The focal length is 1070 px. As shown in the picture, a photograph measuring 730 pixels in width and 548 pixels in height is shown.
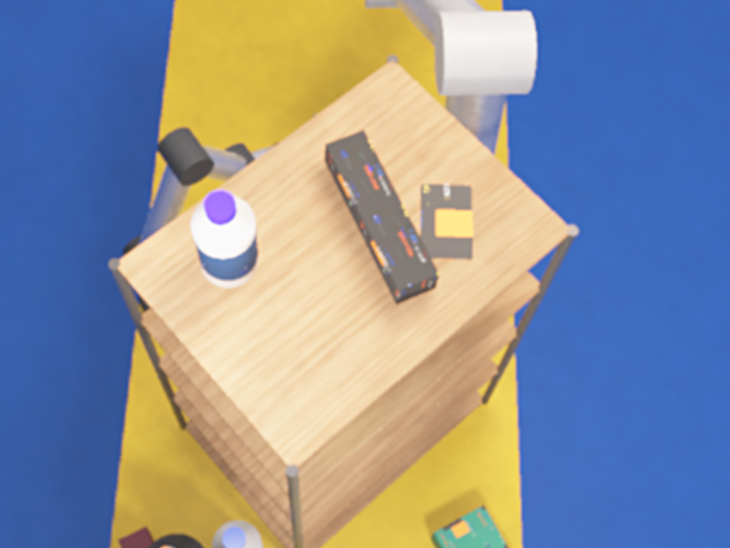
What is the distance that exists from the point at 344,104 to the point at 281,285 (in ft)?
0.73

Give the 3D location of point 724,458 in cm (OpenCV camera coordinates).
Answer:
(77.9, 40.0, 234.5)

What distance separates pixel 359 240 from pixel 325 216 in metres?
0.04

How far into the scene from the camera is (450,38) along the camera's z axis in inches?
48.92

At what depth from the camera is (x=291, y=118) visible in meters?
1.88

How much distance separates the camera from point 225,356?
3.427 ft

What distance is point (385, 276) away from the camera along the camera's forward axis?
1069mm

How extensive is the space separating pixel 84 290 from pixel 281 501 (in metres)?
1.27

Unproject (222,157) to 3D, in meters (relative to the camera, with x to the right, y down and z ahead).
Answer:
(-0.194, -0.158, 1.442)

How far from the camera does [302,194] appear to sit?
1.12 metres

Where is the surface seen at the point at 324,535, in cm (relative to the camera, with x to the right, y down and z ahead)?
(-6.1, 38.6, 159.4)

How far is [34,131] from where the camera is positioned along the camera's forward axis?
258.7cm

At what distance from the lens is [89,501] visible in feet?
7.38

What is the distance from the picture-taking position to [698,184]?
8.560ft

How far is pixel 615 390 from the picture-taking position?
2395 mm
